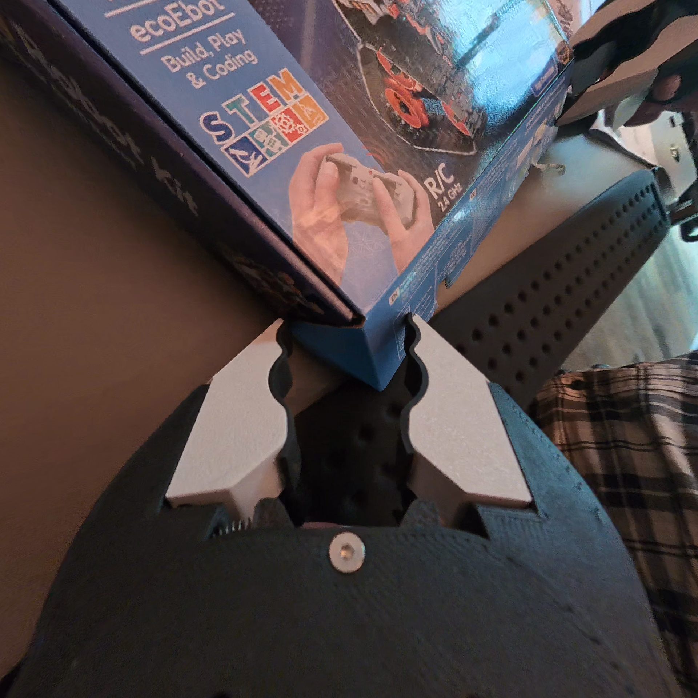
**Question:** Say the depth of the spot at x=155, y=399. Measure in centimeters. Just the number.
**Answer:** 13.4

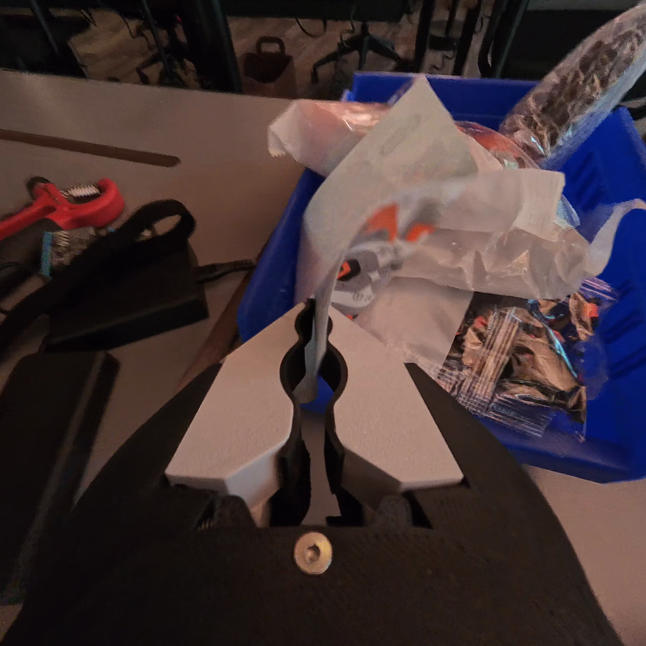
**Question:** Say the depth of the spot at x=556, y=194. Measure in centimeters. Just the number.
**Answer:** 13.1

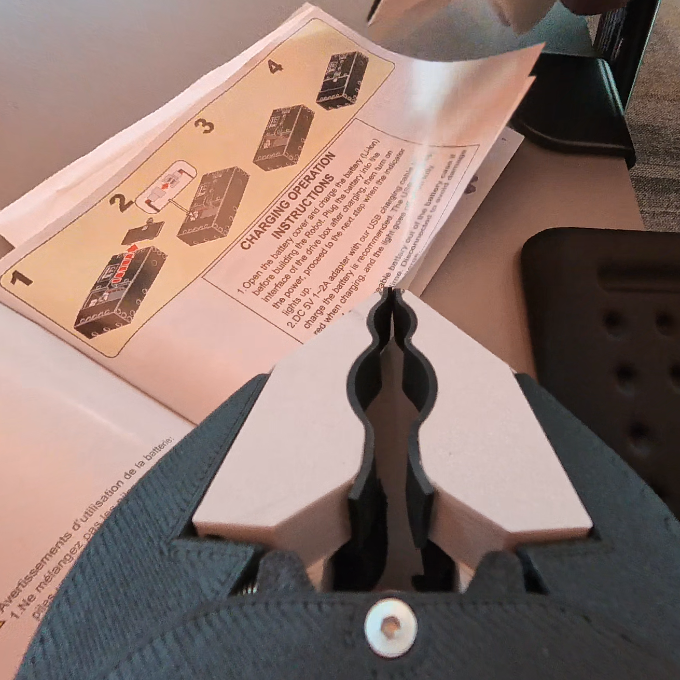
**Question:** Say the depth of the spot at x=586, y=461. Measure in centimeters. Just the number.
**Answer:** 6.9

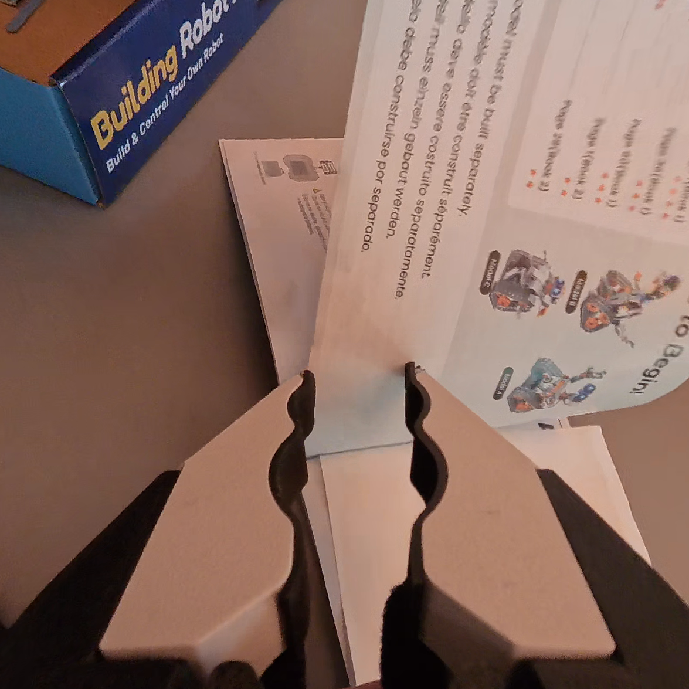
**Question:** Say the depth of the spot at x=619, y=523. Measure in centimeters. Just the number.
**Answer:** 18.8

